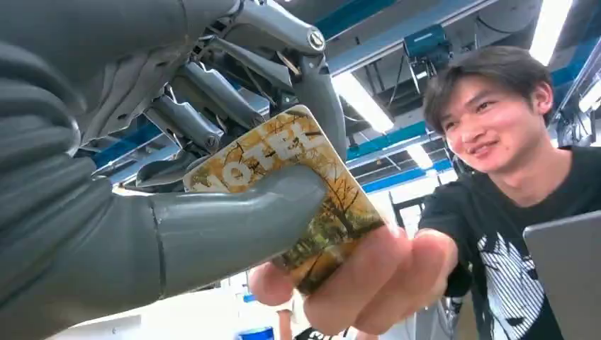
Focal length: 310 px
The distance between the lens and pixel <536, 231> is 177 mm.
